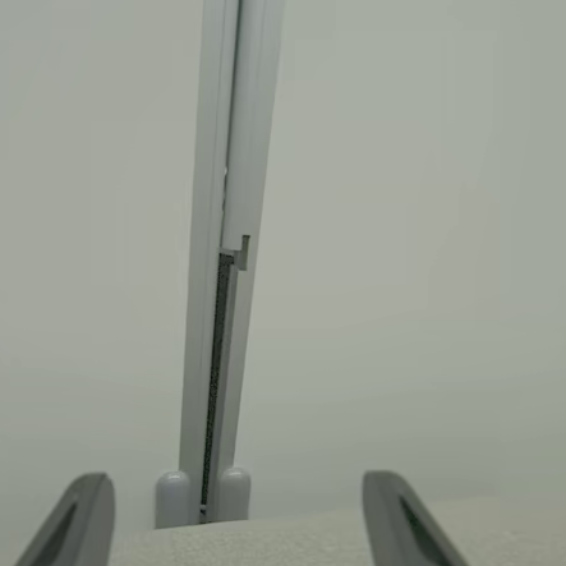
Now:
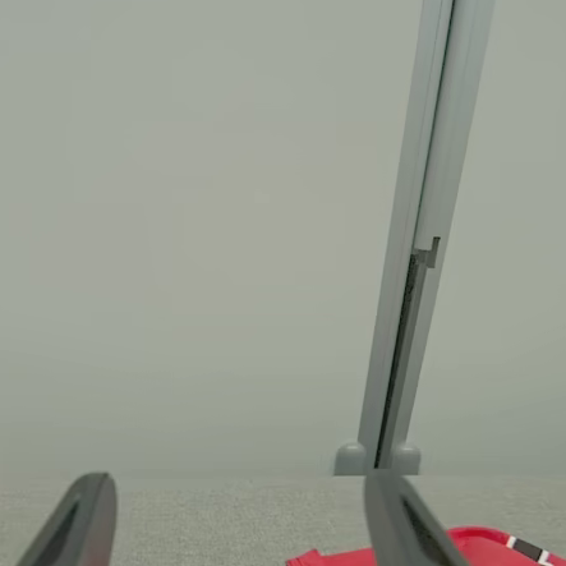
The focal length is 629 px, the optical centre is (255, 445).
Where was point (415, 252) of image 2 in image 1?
[225, 253]
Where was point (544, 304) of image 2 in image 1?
[369, 309]
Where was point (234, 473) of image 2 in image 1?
[32, 519]
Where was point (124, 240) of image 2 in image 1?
out of view
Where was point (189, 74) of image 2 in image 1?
out of view
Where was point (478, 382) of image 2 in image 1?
[306, 397]
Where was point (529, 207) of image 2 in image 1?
[345, 203]
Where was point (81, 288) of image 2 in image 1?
out of view
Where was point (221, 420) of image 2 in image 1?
[8, 459]
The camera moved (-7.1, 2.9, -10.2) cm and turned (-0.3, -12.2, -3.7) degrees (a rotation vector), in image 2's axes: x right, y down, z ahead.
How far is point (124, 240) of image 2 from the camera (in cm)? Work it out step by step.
In image 1: out of view, so can't triangulate
Depth by eye ≈ 67.5 cm
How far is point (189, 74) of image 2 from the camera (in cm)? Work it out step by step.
In image 1: out of view, so can't triangulate
Depth by eye ≈ 61.4 cm
